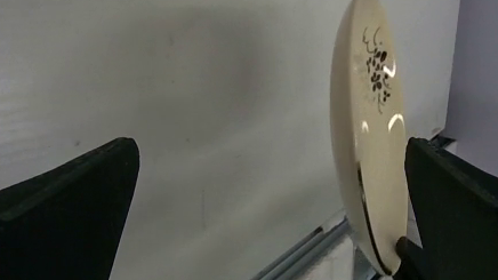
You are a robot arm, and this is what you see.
For alignment with the cream plate seen at (369, 198), what lateral step should the arm take?

Right 43 millimetres.

